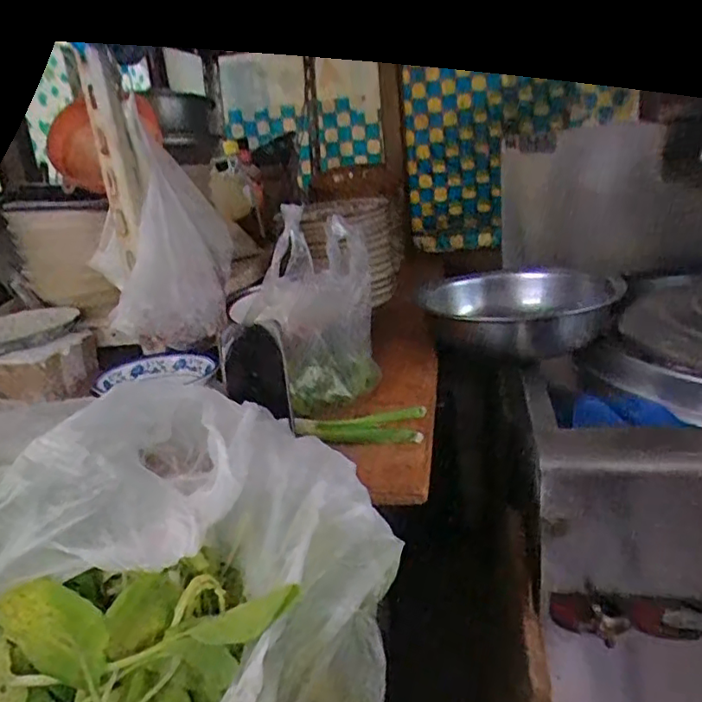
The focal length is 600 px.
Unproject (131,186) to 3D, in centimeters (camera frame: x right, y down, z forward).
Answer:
(-27.5, -20.7, 75.8)

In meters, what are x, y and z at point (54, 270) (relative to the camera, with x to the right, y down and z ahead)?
(-0.415, -0.113, 0.847)

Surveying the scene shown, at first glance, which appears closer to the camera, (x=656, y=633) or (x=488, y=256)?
(x=656, y=633)

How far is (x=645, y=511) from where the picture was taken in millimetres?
727

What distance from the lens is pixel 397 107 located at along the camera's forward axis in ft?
5.434

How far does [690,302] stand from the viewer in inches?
42.12

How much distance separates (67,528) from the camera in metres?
0.387

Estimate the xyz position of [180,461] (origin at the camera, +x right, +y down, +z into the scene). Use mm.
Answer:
(-173, 112, 612)

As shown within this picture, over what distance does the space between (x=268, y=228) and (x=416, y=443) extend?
76.6 cm

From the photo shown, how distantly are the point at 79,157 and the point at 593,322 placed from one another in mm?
779

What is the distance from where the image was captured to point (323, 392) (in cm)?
80.2

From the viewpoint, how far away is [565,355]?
0.985 m

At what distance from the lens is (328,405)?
0.800 meters

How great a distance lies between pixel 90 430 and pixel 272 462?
0.163 metres

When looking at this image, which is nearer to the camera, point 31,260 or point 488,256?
point 31,260

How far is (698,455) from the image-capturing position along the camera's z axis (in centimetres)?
70.0

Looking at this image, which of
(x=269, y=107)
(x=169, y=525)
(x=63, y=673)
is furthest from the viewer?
(x=269, y=107)

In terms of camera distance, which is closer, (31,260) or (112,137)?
(112,137)

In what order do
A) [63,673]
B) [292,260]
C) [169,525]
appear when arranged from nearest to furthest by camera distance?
1. [63,673]
2. [169,525]
3. [292,260]

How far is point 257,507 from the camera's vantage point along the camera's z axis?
1.668ft

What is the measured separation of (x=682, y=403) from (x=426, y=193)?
3.459ft

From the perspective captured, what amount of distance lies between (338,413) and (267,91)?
4.089 feet

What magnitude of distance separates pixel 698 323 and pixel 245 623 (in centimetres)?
101.3
